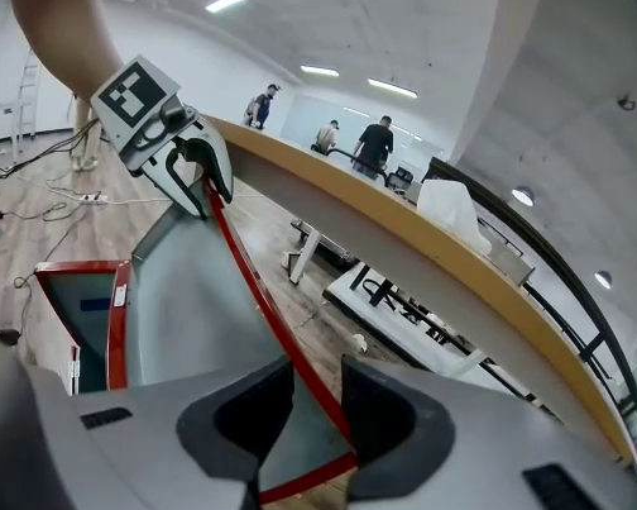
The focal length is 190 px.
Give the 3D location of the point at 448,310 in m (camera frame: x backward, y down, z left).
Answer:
(-0.160, 0.053, -0.125)

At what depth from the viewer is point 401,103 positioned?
13.129ft

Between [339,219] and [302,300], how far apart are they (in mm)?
1011

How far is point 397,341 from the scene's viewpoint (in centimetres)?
105.5

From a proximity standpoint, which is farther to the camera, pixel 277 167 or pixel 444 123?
pixel 444 123

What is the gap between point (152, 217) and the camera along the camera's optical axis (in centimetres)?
112.3

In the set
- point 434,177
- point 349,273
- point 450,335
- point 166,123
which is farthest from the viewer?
point 349,273

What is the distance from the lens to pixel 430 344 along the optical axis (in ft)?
3.691

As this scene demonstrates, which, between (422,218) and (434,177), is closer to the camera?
(422,218)

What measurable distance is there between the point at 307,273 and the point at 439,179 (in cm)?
102.6

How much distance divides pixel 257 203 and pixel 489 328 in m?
2.244

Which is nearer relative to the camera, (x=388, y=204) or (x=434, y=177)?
(x=388, y=204)

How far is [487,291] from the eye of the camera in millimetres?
126

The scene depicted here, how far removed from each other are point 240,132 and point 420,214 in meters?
0.225

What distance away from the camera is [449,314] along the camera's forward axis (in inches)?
6.30

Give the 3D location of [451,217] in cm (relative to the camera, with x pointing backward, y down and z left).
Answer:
(-16.7, -3.9, -13.3)

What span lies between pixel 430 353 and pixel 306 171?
135.5cm

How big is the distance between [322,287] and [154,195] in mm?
1638

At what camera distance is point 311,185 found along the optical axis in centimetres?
18.9

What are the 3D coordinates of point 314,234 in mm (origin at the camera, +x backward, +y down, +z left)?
(-1070, -114, 25)

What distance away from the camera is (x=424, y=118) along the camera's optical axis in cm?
391.8

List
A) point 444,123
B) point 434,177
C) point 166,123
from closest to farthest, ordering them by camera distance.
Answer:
point 166,123, point 434,177, point 444,123

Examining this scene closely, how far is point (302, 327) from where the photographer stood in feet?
3.204
